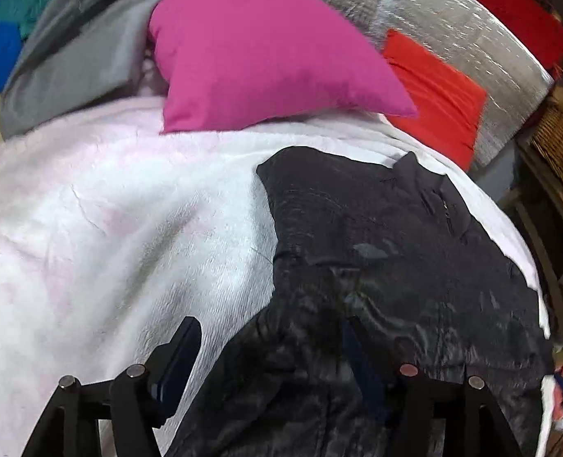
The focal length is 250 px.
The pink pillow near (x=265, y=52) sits 0.25 meters from the camera.
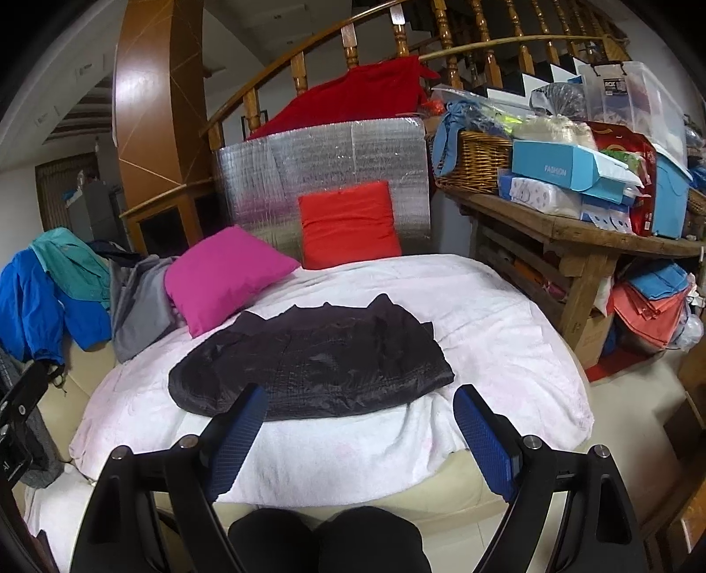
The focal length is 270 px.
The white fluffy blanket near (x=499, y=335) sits 0.54 meters from the camera.
